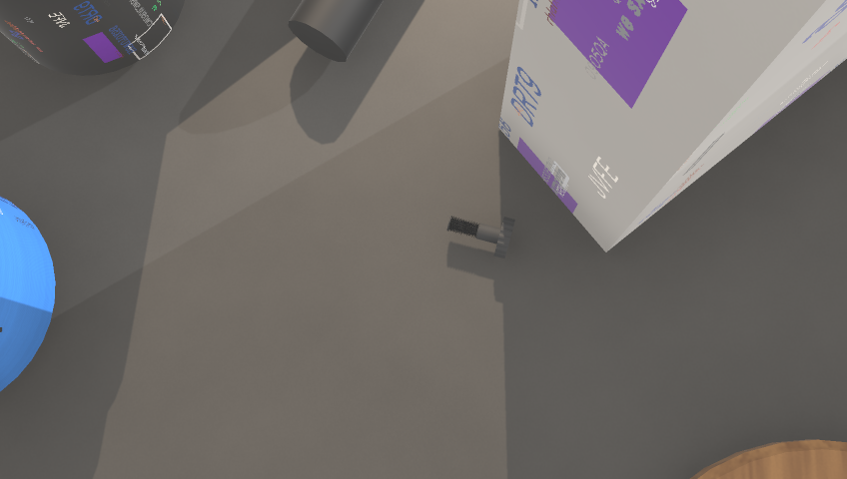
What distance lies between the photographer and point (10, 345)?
0.304 m

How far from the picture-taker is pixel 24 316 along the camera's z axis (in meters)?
0.306

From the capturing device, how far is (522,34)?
0.838 feet

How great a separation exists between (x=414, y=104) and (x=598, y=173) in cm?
9.2

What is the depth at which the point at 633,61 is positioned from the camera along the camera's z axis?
207 millimetres

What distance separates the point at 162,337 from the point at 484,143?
136 millimetres

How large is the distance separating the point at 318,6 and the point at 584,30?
0.444ft

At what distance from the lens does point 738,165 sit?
337 mm

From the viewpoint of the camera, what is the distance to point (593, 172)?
28.2 cm

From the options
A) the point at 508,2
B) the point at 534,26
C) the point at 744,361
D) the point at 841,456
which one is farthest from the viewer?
the point at 508,2

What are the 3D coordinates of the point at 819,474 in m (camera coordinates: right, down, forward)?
(0.129, 0.076, 0.300)

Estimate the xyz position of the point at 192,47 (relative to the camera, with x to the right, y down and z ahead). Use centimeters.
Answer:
(-8.8, -7.3, 35.2)

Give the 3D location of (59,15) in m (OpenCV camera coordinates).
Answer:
(-0.117, -0.072, 0.298)

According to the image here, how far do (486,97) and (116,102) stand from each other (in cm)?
13.9

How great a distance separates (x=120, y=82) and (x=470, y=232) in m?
0.145

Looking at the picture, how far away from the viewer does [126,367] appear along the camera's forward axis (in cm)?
32.7

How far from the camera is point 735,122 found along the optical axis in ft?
0.735

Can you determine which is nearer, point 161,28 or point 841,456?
point 841,456

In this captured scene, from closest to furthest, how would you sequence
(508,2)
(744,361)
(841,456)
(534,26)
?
(534,26)
(841,456)
(744,361)
(508,2)

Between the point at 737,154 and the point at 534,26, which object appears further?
the point at 737,154

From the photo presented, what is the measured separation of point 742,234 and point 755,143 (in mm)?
35

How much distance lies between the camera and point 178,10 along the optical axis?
13.61 inches
